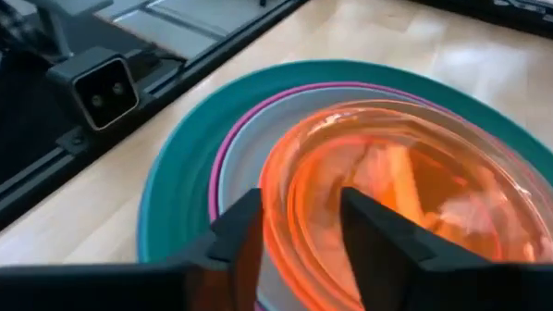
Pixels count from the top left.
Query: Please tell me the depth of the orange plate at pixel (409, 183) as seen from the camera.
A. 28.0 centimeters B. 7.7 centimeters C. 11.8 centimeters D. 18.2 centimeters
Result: D.
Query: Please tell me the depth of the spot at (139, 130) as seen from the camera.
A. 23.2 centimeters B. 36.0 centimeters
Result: A.
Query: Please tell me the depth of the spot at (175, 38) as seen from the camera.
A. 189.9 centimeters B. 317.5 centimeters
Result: A.
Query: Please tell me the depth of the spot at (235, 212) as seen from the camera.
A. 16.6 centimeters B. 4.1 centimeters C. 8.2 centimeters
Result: C.
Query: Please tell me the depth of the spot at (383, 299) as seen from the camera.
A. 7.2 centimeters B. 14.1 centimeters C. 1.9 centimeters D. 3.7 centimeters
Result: A.
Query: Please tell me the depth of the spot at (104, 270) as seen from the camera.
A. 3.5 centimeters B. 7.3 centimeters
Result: A.
